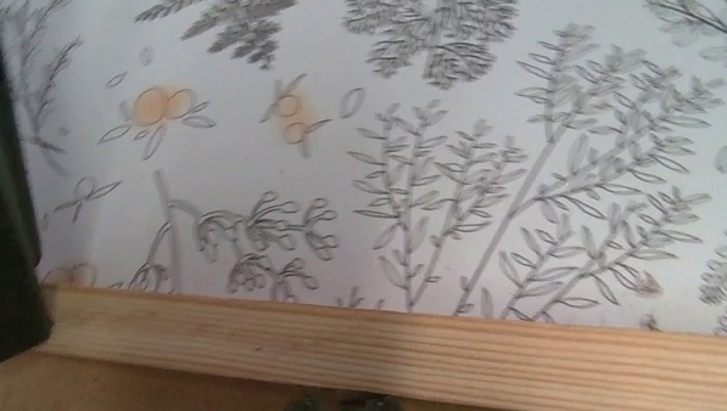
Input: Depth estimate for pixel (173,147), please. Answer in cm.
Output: 14.6 cm
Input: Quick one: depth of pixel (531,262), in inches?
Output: 4.5 in
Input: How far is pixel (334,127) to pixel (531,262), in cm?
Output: 5.9 cm
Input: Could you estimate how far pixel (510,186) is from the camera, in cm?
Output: 12.2 cm
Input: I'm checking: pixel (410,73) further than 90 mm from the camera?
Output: Yes
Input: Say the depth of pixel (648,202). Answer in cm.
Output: 11.4 cm
